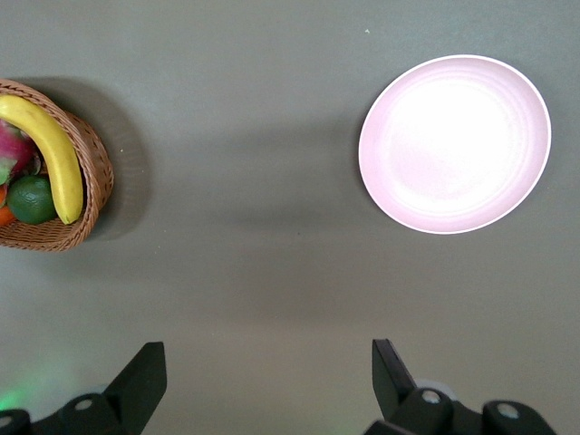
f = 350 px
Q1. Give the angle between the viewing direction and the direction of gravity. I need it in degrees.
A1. 25

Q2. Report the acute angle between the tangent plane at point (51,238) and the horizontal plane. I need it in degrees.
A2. 53

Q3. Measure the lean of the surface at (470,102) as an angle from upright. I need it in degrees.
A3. 88

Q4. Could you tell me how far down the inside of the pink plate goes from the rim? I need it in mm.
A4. 12

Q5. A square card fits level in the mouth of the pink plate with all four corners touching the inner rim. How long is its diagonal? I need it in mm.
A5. 184

